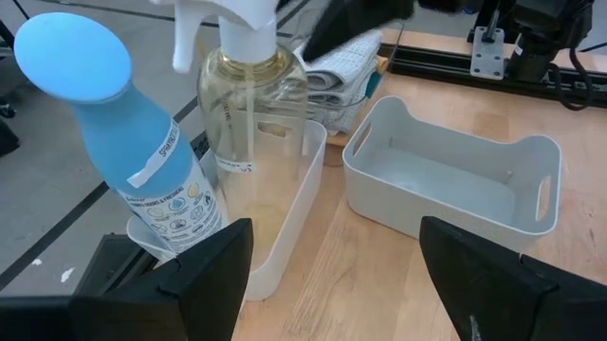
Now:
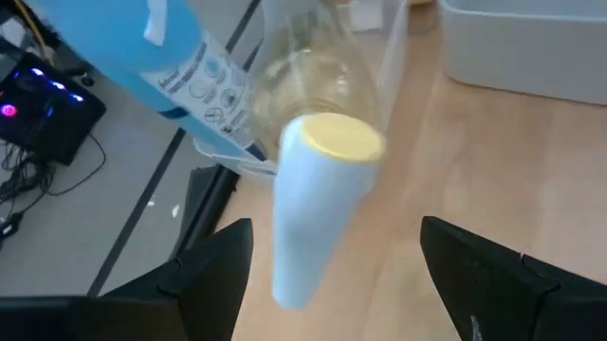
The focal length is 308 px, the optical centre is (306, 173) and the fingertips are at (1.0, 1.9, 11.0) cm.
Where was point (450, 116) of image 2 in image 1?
[345, 236]
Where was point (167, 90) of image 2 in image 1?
[130, 202]
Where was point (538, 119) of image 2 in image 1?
[404, 252]
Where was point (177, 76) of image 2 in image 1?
[142, 201]
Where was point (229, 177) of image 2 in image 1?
[149, 259]
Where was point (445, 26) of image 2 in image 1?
[346, 174]
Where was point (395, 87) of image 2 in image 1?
[309, 204]
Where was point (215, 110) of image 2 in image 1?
[162, 226]
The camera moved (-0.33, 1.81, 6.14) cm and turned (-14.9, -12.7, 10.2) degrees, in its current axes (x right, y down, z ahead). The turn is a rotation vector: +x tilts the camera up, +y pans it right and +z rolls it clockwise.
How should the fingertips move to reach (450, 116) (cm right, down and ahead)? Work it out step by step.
In image 1: (345, 236)
Lens distortion: small
With the camera's turn undone = (345, 236) rotated by (14.9, 12.7, -10.2) degrees = (420, 142)
Shift in x = 420 - 450 = -30 px
Pixels from centre = 420 - 306 = 114 px
Depth = (focal length × move right - pixels from centre × move ahead) / shift = (308 × (-0.33) - 114 × 6.14) / (-30) = (-101.64 - 699.96) / (-30) = -801.6 / (-30) = 26.7 cm
Right of the camera = (x - centre x) × depth / focal length = (450 - 306) × 26.7 / 308 = 12.5 cm
Down from the camera = (y - centre y) × depth / focal length = (116 - 173) × 26.7 / 308 = -4.9 cm
From the fingertips = (right, down, depth) - fingertips = (12.5, -4.9, 26.7) - (1.0, 1.9, 11.0) = (11.5, -6.8, 15.7) cm
Between the fingers? no
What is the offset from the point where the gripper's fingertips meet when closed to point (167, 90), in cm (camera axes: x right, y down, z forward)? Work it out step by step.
In image 1: (130, 202)
Lens distortion: small
With the camera's turn undone = (130, 202) rotated by (14.9, 12.7, -10.2) degrees = (212, 145)
Shift in y = 145 - 90 = 55 px
Pixels from centre = 145 - 173 = -28 px
Depth = (focal length × move down - pixels from centre × move ahead) / shift = (308 × 1.81 - (-28) × 6.14) / 55 = (557.48 - (-171.92)) / 55 = 729.4 / 55 = 13.3 cm
Right of the camera = (x - centre x) × depth / focal length = (167 - 306) × 13.3 / 308 = -6.0 cm
Down from the camera = (y - centre y) × depth / focal length = (90 - 173) × 13.3 / 308 = -3.6 cm
From the fingertips = (right, down, depth) - fingertips = (-6.0, -3.6, 13.3) - (1.0, 1.9, 11.0) = (-7.0, -5.5, 2.3) cm
Between the fingers? no
